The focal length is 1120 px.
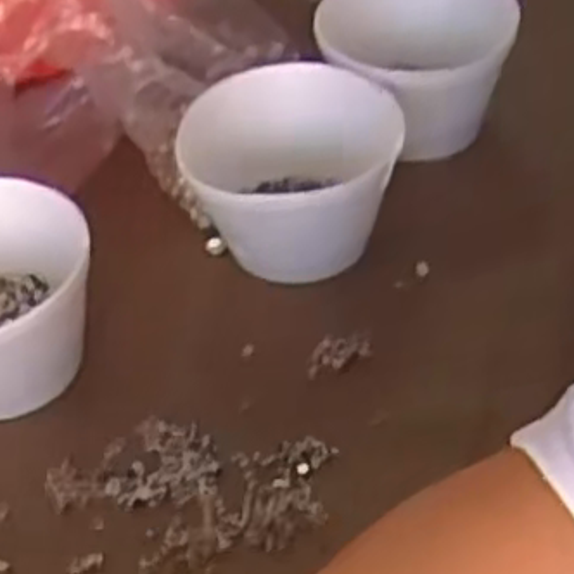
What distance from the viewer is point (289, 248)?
2.086 ft

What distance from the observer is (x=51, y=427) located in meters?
0.608

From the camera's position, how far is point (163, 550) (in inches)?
21.42

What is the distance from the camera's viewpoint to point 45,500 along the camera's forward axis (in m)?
0.572

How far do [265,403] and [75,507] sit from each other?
114 millimetres

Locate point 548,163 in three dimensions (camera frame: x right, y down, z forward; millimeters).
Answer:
(334, -157, 1437)

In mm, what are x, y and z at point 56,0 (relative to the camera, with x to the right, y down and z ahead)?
(-141, -175, 713)

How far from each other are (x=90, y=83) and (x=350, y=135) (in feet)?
0.570

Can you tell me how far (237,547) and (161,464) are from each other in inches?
2.70

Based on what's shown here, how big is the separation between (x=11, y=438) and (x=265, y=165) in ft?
0.747

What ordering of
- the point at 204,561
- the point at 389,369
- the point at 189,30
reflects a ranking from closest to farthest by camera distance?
1. the point at 204,561
2. the point at 389,369
3. the point at 189,30

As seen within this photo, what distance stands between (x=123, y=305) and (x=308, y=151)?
15.2 cm

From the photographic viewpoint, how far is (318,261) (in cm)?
65.0

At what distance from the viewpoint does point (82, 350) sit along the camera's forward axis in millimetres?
622

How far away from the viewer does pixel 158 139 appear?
0.760 metres

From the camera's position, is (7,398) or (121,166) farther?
(121,166)

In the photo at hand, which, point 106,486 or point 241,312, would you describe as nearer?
point 106,486

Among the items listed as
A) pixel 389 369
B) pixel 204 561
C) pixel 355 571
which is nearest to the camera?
pixel 355 571

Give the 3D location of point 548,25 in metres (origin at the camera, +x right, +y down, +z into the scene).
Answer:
(0.306, -0.304, 1.331)

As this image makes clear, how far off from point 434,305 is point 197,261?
15.1 centimetres

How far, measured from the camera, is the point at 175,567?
539 millimetres

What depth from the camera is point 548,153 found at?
1.423 metres

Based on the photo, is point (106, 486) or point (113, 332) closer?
point (106, 486)
